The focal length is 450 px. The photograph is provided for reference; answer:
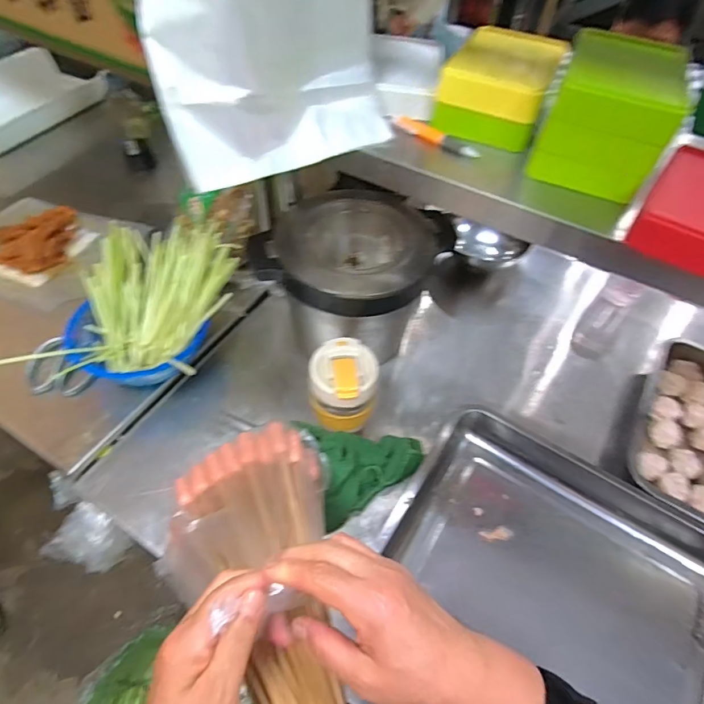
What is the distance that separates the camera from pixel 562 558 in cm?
53.7

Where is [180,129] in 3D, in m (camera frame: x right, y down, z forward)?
(-0.170, -0.221, 0.446)

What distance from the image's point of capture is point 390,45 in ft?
2.029

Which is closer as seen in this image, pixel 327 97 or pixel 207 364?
pixel 327 97

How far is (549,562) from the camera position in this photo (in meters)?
0.535

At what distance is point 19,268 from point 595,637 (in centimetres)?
96.5

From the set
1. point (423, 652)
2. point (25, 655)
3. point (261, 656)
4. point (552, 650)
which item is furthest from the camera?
point (25, 655)

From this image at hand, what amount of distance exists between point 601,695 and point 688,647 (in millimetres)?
114

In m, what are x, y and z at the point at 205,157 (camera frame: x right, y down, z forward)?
(-0.154, -0.203, 0.470)

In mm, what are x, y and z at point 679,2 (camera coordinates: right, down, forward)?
(909, -971, 1250)

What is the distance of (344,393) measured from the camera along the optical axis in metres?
0.517

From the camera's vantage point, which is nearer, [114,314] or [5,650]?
[114,314]

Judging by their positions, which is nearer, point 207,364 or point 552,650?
point 552,650

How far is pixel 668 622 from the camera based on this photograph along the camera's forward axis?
50.4cm

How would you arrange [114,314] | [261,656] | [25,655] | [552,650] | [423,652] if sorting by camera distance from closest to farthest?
[423,652] → [261,656] → [552,650] → [114,314] → [25,655]

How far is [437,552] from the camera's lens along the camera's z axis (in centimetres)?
55.0

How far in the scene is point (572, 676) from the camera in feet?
1.573

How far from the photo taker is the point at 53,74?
1181 mm

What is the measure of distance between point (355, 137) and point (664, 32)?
1283 mm

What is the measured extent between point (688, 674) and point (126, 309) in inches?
31.88

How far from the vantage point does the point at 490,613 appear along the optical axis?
0.518 meters

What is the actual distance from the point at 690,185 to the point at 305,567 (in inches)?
23.58

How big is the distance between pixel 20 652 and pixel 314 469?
1111mm
